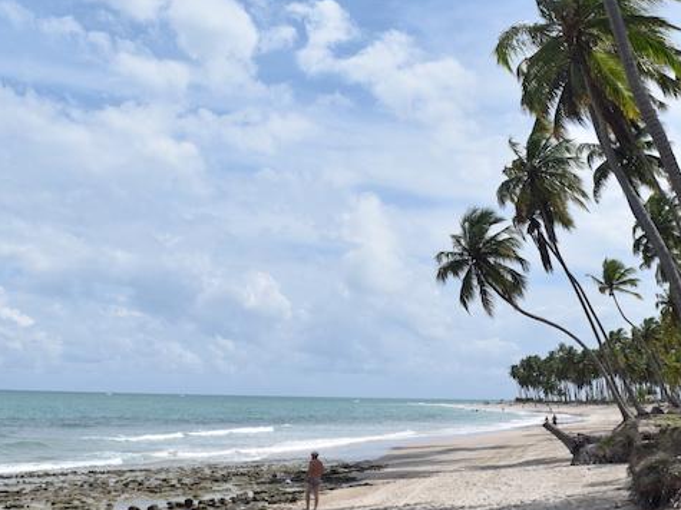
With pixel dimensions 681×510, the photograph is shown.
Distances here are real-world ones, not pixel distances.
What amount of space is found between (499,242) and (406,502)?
18.0 m

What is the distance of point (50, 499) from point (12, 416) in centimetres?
5668

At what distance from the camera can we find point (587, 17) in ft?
57.0

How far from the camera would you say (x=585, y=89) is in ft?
60.0

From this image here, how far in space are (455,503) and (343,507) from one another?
374 cm

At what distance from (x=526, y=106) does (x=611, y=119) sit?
254 cm

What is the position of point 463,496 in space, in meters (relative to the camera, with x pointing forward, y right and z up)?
(17.11, 2.88, -5.64)

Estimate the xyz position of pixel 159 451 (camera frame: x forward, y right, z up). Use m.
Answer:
(39.06, -9.37, -10.28)

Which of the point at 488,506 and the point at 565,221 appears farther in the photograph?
the point at 565,221

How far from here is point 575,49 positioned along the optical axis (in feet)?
57.5

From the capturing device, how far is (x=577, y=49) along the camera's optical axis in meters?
17.5

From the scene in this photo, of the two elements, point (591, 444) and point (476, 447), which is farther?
point (476, 447)

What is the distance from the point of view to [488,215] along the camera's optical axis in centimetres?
3401

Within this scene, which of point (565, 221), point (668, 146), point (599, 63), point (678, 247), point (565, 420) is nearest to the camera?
point (668, 146)

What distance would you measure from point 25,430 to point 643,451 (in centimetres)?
4755

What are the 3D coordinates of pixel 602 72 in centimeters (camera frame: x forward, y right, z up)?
(1792, 642, 447)

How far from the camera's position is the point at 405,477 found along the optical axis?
2593 centimetres

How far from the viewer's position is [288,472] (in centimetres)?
2897

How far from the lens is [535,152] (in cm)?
3006

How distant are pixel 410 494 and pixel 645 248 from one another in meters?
25.1

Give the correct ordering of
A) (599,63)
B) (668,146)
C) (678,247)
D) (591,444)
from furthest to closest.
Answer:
(678,247) > (591,444) > (599,63) > (668,146)

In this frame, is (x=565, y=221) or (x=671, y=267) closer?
(x=671, y=267)

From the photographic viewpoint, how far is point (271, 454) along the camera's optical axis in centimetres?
3785
